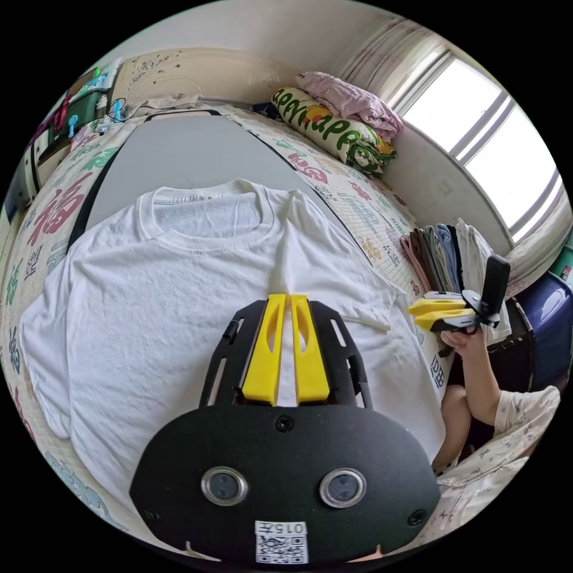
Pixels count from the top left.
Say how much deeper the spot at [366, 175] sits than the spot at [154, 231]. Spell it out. forty-three inches
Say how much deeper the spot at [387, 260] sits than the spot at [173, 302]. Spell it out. thirteen inches
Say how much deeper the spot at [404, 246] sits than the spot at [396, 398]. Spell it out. sixteen inches
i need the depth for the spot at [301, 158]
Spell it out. twenty-eight inches
